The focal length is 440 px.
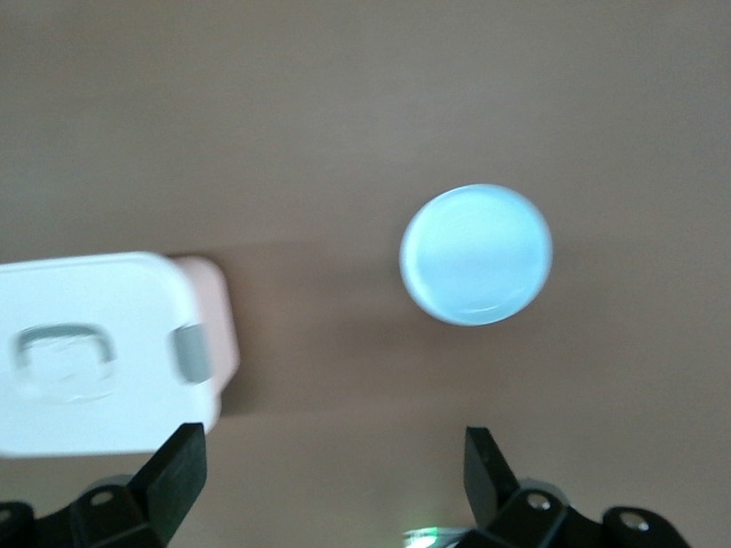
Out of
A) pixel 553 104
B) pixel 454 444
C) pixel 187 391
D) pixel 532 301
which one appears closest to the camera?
pixel 187 391

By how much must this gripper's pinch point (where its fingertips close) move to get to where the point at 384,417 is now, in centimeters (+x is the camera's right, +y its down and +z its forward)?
(3.4, 14.9, 48.7)

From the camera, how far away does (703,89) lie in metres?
0.52

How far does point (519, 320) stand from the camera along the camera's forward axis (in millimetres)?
598

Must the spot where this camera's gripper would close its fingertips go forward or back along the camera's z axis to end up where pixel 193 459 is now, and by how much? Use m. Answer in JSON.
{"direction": "back", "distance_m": 0.023}

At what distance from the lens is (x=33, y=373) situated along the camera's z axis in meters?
0.51

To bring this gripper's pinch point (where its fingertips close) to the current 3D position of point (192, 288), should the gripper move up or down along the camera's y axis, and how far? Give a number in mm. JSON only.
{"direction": "up", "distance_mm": 46}

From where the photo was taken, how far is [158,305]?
481 mm

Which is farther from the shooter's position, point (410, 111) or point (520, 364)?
point (520, 364)

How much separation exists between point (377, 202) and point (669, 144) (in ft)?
1.19

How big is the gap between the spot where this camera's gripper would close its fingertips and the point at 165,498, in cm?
6.2

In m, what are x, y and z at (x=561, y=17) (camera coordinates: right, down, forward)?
(0.227, -0.303, 0.514)

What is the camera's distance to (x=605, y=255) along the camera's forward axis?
0.57 meters

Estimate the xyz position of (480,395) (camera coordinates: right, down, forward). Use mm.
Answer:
(159, 171, 627)

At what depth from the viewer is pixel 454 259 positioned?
1.918 feet

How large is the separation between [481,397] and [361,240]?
28.1cm

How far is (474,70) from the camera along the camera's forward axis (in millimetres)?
536

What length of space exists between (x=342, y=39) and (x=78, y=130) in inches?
15.17

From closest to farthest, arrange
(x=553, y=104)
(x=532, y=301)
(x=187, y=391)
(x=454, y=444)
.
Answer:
(x=187, y=391) < (x=553, y=104) < (x=532, y=301) < (x=454, y=444)

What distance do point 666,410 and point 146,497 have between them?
0.69 meters

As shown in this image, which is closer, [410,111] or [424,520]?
[410,111]

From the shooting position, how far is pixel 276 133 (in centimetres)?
57.8

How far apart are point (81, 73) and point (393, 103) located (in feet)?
1.38

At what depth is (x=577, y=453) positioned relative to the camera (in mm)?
631

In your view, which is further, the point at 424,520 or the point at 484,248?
the point at 424,520

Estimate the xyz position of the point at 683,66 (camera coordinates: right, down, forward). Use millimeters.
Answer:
(368, -244, 512)

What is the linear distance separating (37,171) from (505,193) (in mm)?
651
